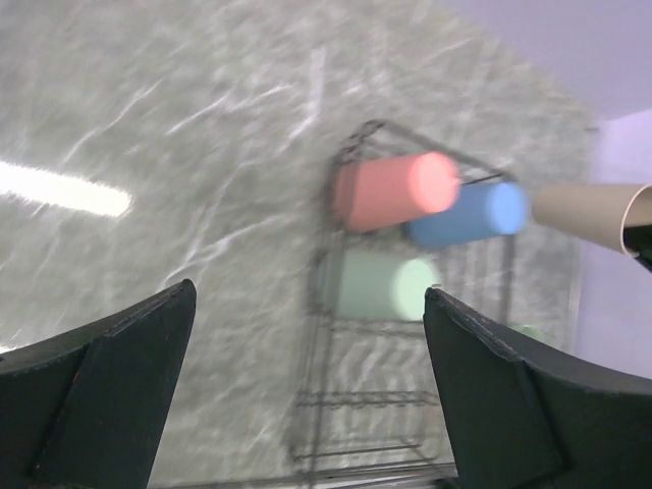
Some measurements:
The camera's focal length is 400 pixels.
the blue cup @ (487, 209) sideways distance from gripper (millimeters) = right 183
depth of the pink cup @ (392, 191) (millimeters) = 404
the blue cup @ (487, 209) ahead of fingertips along the gripper's axis (millimeters) = 234
the pink cup @ (392, 191) side relative to gripper (left/right) = right
